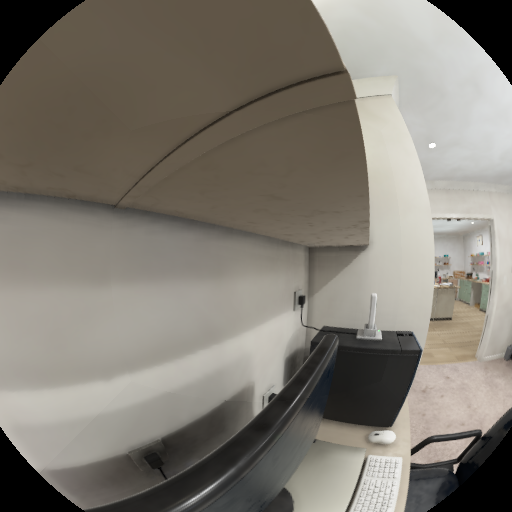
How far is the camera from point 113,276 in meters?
0.216

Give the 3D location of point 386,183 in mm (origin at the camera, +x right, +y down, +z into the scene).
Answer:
(617, -343, 679)

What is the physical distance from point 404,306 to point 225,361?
773 mm

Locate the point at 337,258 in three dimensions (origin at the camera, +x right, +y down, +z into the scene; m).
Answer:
(0.387, 0.012, 0.823)

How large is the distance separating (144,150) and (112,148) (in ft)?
0.085

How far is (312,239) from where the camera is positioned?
619 millimetres

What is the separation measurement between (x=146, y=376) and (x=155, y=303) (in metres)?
0.139

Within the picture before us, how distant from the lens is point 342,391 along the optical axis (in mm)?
503

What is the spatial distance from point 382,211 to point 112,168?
92.5cm

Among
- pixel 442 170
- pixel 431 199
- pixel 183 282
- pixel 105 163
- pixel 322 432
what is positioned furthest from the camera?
pixel 431 199

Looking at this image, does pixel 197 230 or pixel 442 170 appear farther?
pixel 442 170

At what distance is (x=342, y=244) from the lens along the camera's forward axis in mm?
757

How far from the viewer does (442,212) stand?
1504mm

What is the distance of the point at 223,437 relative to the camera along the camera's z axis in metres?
0.366

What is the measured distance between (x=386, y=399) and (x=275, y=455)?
2.017 feet

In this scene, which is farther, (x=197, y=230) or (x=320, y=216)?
(x=197, y=230)

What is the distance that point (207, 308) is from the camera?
371 mm

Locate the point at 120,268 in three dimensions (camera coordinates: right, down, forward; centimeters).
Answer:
(-20.3, 1.9, 22.6)

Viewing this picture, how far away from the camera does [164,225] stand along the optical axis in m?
0.292

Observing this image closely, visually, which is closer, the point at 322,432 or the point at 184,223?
the point at 184,223

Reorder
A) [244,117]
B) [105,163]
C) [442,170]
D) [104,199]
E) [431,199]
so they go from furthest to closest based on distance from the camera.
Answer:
[431,199], [442,170], [104,199], [105,163], [244,117]

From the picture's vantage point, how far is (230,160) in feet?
0.433

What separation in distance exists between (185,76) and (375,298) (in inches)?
28.14
